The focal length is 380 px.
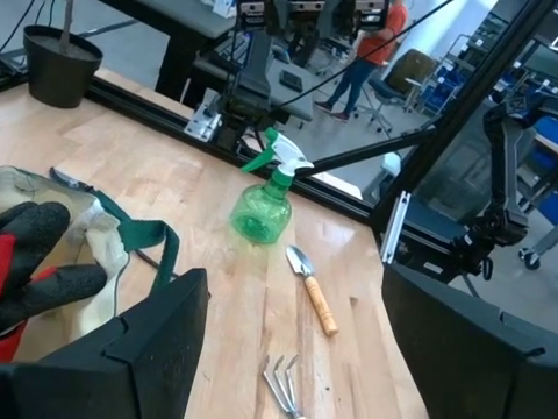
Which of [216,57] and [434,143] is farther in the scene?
[216,57]

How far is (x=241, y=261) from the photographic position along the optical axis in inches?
21.22

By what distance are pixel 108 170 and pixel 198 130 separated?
0.813 feet

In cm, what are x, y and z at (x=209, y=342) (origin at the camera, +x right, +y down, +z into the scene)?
(-7.6, 14.5, 40.4)

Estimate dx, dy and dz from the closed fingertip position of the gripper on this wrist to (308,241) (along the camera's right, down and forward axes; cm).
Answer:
(4.8, 3.6, 56.1)

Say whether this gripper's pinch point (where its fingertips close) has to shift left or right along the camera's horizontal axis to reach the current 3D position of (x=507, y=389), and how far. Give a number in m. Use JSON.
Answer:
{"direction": "right", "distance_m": 0.033}

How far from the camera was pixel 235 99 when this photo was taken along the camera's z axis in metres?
0.694

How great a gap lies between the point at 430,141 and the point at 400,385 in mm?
457

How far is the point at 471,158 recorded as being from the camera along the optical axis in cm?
250.8

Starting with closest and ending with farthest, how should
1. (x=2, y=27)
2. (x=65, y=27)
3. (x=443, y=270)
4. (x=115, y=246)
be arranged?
(x=115, y=246) < (x=65, y=27) < (x=443, y=270) < (x=2, y=27)

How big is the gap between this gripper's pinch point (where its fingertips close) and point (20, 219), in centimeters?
20.1

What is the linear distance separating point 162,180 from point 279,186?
0.194m

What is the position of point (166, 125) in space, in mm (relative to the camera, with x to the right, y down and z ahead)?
(-222, -167, 734)

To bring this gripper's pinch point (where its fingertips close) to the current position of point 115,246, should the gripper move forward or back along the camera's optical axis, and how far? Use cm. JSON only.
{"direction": "forward", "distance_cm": 15.4}

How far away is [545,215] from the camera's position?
4.167 m

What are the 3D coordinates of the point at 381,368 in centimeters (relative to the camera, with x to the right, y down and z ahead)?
(13.5, 20.9, 49.9)

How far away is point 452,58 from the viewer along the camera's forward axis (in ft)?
16.408

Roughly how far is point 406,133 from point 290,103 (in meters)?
0.418

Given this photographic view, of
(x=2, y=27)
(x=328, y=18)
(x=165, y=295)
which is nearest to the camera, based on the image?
(x=165, y=295)

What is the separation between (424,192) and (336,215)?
74.19 inches

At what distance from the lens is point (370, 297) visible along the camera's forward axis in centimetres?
62.0

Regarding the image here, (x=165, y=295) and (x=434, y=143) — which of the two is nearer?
(x=165, y=295)

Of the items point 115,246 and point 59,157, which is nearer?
point 115,246

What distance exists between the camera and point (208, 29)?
99.5cm

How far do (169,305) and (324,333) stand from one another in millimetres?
456

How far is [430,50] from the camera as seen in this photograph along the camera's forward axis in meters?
5.048

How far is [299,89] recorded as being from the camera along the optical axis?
126.5 centimetres
